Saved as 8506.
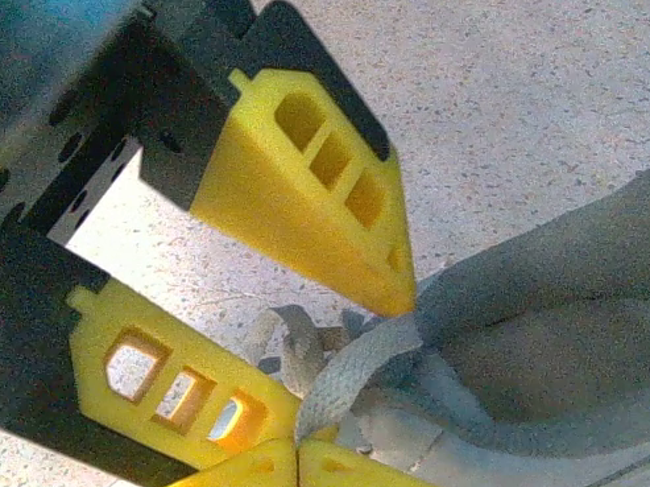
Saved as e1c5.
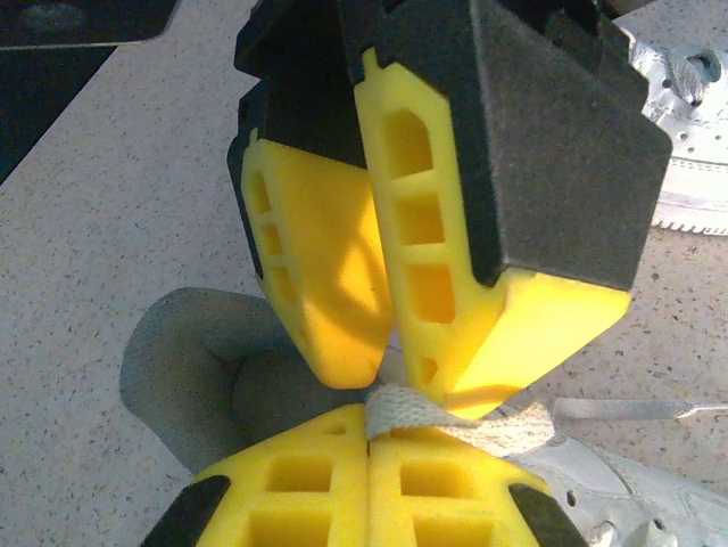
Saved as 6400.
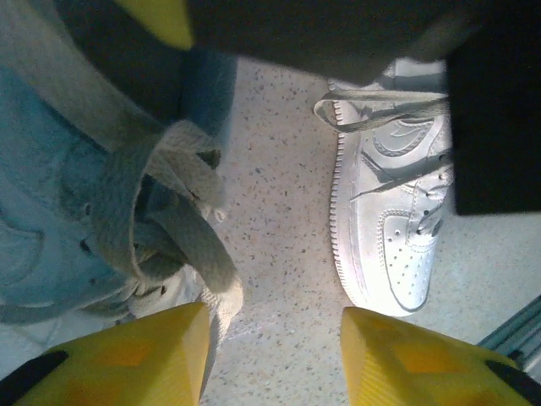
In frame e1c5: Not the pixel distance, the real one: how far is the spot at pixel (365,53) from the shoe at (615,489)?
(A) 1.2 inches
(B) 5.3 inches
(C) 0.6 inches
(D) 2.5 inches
B
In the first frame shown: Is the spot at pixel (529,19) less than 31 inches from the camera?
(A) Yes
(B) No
A
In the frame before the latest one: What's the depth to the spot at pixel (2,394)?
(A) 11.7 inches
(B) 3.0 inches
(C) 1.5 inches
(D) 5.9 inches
A
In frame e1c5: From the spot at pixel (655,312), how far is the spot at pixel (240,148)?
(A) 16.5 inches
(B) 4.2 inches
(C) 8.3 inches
C
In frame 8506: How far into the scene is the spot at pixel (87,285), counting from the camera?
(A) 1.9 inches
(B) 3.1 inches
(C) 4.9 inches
B
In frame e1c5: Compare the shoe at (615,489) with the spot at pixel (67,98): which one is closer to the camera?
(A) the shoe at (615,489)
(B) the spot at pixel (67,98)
A
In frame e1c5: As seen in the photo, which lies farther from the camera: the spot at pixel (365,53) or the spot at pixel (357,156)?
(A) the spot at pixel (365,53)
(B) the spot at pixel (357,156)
B
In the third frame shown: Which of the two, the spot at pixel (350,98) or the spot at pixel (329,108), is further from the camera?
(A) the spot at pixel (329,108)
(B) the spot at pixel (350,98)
A
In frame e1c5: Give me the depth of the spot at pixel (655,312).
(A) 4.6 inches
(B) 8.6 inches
B
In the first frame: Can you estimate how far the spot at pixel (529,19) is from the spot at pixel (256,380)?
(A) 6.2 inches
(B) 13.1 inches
B
